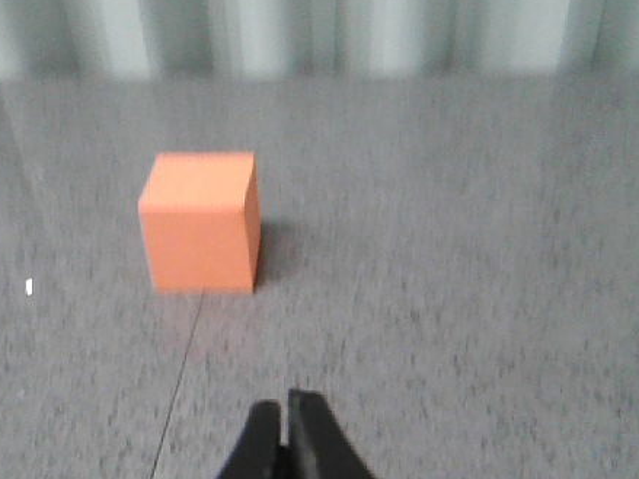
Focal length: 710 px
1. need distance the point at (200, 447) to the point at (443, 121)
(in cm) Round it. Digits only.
36
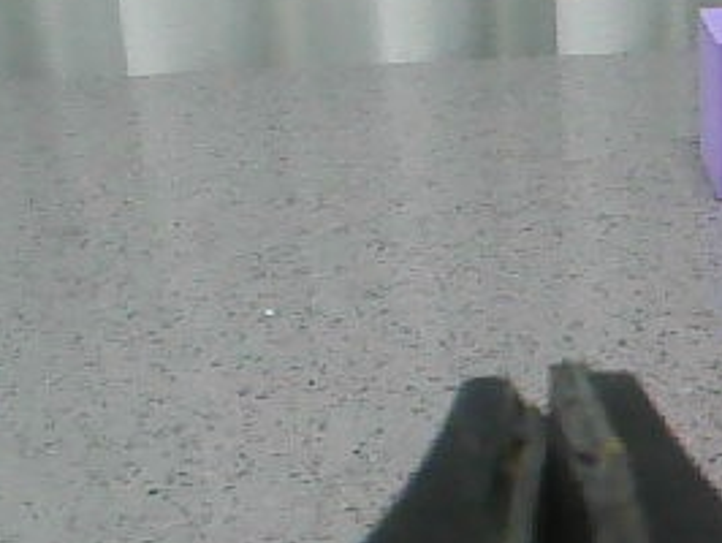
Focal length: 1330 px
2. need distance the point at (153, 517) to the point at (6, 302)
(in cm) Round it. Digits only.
15
